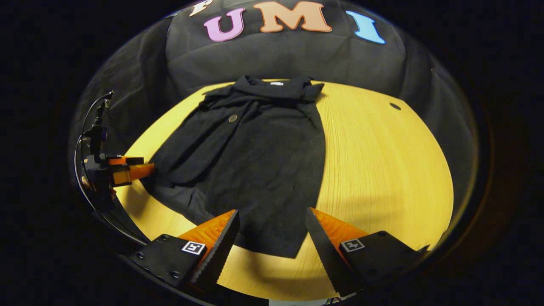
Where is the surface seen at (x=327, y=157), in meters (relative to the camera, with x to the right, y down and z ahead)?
(0.103, -0.018, 0.231)

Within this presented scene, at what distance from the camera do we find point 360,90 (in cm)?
42.7

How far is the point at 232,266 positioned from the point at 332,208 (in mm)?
170

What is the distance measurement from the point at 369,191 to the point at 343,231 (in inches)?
5.32

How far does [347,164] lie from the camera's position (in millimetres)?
216

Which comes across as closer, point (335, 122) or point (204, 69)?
point (335, 122)

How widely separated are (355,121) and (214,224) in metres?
0.373

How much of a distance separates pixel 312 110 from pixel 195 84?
787 millimetres

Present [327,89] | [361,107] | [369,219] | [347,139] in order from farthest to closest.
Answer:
1. [327,89]
2. [361,107]
3. [347,139]
4. [369,219]

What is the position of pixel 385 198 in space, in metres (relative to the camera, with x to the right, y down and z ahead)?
(0.191, 0.059, 0.163)

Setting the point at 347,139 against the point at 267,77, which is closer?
the point at 347,139

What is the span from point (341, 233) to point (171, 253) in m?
0.120

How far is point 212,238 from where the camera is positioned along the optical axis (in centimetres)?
8.6

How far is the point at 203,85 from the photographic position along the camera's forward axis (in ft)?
2.194

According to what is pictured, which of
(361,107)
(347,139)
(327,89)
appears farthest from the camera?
(327,89)

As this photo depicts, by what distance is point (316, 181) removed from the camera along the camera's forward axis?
0.204 m

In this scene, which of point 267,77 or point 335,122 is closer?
point 335,122

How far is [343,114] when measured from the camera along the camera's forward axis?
314mm

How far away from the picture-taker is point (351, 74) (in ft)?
1.511

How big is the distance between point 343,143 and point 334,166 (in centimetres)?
7.2

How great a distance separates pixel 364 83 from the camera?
1.525ft

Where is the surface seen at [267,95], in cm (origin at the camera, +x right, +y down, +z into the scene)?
(-0.4, -22.8, 35.1)

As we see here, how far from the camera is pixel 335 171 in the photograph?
210 mm
